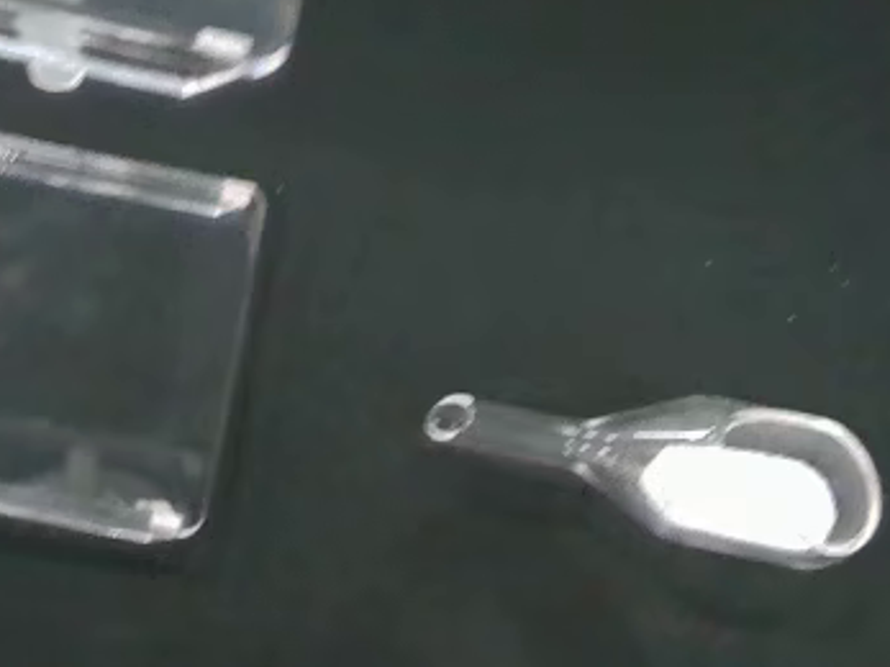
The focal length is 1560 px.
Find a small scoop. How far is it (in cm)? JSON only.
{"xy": [724, 475], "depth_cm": 37.6}
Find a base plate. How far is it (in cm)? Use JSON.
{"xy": [34, 355], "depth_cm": 37.6}
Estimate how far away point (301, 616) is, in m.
0.360
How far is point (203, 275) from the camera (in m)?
0.388
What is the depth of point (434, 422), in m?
0.379
